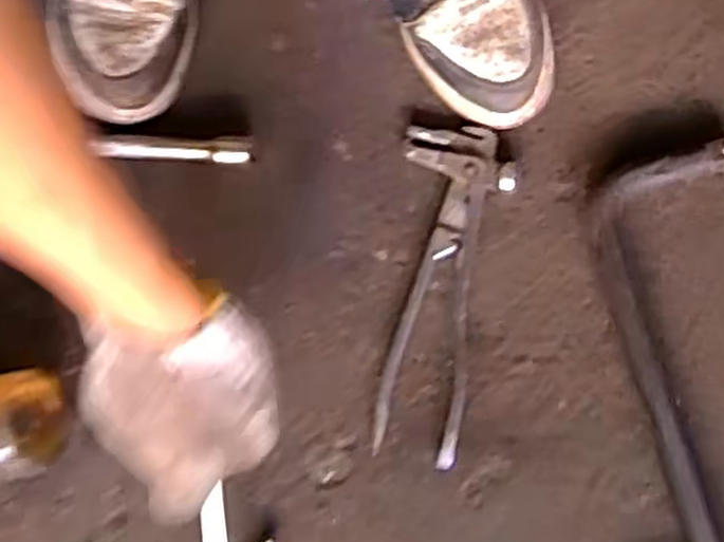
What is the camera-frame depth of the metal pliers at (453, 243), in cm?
57.2
